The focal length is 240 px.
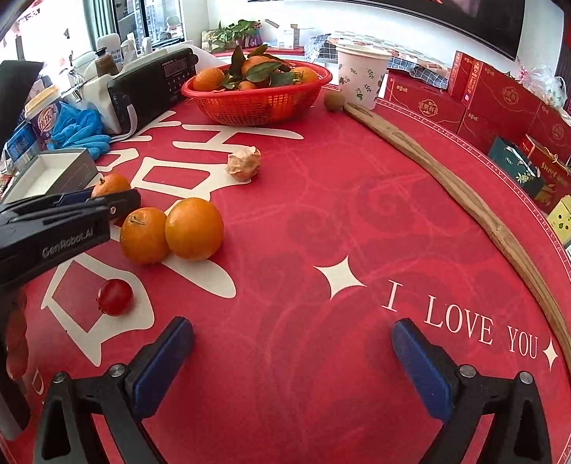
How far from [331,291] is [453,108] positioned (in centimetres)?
128.4

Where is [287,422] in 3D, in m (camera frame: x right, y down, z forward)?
(0.000, 0.084, 0.081)

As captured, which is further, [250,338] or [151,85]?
[151,85]

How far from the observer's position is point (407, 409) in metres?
0.080

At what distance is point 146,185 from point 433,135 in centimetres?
32.4

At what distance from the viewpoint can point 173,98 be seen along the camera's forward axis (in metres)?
0.298

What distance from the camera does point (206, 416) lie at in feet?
0.270

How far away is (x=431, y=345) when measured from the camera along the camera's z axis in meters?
0.076

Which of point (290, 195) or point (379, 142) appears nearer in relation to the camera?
point (290, 195)

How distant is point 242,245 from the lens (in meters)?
0.142

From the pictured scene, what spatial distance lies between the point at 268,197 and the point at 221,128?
5.10 inches

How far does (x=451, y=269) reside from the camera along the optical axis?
12.8 cm

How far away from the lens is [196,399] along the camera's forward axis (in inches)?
3.43

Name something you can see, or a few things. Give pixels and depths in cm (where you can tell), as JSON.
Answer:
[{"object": "potted plant", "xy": [234, 31]}, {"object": "round table", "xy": [328, 226], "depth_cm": 15.1}]

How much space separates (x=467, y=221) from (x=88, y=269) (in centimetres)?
29.7

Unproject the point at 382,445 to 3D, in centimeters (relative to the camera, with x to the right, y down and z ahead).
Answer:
(4.4, 9.7, 7.0)

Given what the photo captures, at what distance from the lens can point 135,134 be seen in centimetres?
26.0
